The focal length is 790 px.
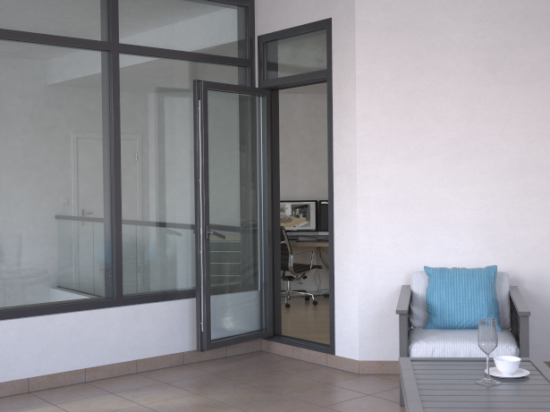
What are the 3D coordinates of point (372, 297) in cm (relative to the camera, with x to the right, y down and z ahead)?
(70, 65, 566)

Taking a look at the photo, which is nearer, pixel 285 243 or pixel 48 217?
pixel 48 217

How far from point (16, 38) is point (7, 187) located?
0.98 m

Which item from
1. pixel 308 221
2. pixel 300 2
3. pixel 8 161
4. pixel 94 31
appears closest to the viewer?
pixel 8 161

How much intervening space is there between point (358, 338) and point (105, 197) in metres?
2.08

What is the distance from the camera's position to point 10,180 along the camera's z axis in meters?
5.35

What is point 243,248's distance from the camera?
6.28m

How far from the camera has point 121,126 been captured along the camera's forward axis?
19.2ft

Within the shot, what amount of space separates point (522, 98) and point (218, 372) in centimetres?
294

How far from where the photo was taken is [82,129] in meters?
5.66

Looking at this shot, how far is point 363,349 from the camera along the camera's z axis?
568 cm

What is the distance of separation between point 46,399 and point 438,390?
2.86m

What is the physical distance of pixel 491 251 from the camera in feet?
18.2

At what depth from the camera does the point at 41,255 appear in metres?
5.49

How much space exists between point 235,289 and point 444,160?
1905mm

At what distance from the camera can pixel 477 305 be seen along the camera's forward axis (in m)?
5.07

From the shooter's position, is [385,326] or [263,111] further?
[263,111]

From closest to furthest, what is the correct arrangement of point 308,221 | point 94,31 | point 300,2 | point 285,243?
point 94,31 → point 300,2 → point 285,243 → point 308,221

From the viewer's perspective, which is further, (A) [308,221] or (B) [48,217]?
(A) [308,221]

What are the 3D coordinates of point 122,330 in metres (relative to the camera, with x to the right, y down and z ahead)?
(-1.10, 0.90, 5.80)

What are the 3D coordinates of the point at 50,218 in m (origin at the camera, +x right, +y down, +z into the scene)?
(-1.54, 0.09, 5.53)

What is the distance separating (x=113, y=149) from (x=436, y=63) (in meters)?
2.40

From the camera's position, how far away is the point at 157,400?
16.7 feet
